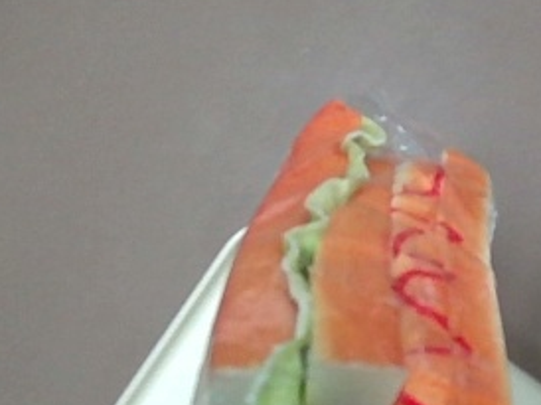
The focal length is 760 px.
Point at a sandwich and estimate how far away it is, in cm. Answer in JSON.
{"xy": [358, 378], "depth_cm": 11.8}
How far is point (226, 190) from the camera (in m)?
0.411
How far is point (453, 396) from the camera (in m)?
0.122
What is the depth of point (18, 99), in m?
0.416
